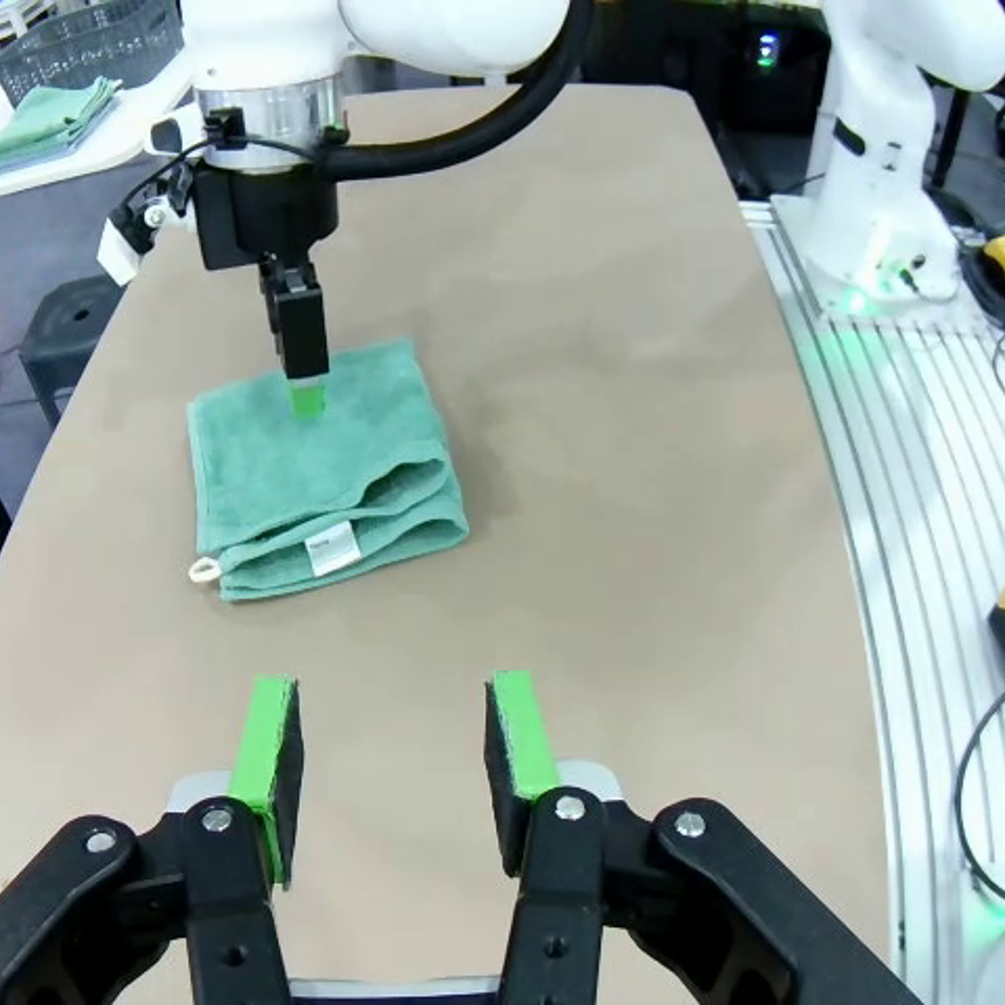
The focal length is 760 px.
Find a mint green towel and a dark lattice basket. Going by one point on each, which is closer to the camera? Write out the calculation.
Mint green towel: at (323, 461), depth ≈ 50.0 cm
Dark lattice basket: at (112, 32), depth ≈ 98.1 cm
Comparison: 50.0 < 98.1
Answer: mint green towel
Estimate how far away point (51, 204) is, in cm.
273.4
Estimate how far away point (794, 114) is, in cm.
216.3
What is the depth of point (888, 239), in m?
0.675
